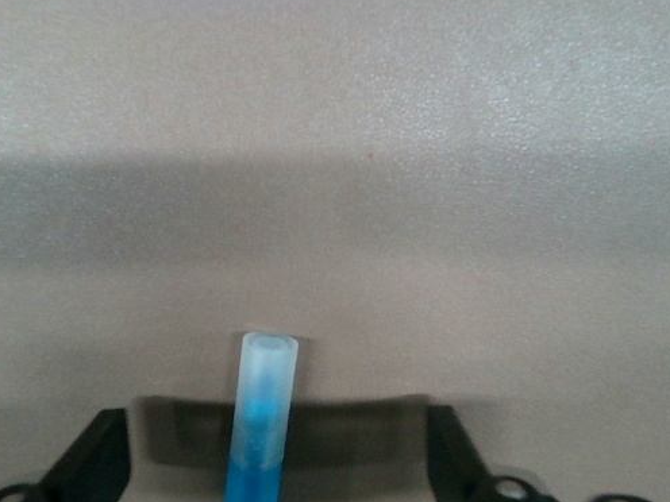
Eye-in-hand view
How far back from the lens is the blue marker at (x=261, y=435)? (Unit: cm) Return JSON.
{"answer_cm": 14.4}
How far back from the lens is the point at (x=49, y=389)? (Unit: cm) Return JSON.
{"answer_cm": 15.0}
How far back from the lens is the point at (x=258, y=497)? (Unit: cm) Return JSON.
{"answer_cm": 14.6}
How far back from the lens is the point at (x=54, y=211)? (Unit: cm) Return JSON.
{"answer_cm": 14.1}
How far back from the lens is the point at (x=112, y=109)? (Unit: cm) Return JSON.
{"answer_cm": 13.6}
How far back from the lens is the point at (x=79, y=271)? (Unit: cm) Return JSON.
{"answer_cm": 14.4}
